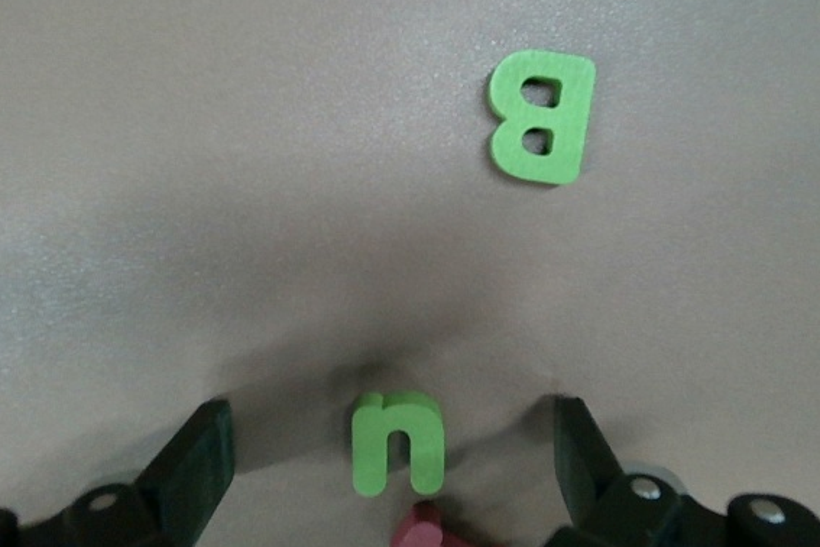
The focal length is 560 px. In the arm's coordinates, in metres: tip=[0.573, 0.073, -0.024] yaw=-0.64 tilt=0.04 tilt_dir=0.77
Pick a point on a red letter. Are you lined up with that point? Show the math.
Red letter: at (428, 530)
Spot straight below the gripper: (394, 410)
Error right in the picture ≈ 0.010 m
Error up in the picture ≈ -0.020 m
Picture right, in the arm's axes = (cos(yaw), sin(yaw)) = (cos(-0.64), sin(-0.64)) = (0.802, -0.597)
Picture up, in the arm's axes = (-sin(yaw), cos(yaw)) = (0.597, 0.802)
Move = error right × picture right + error up × picture up = 0.010 × (0.802, -0.597) + (-0.020) × (0.597, 0.802) = (-0.004, -0.022) m
Goal = tip + move = (0.573, 0.073) + (-0.004, -0.022) = (0.569, 0.051) m
Length of the move = √((-0.004)² + (-0.022)²) = 0.022 m
Lined up (within 0.02 m)? 0.022 ≥ 0.02, so no
